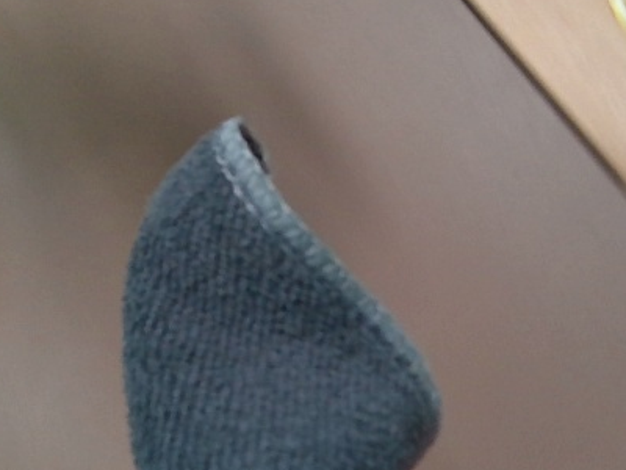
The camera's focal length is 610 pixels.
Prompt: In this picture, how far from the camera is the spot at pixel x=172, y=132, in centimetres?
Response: 50.3 cm

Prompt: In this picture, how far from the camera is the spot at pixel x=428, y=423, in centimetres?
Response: 12.9 cm

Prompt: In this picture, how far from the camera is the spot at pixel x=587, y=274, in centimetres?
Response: 36.8 cm

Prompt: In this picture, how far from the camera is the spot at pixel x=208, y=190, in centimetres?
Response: 13.2 cm

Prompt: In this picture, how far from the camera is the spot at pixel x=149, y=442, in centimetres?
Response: 12.7 cm

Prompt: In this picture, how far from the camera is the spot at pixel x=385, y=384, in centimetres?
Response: 12.7 cm

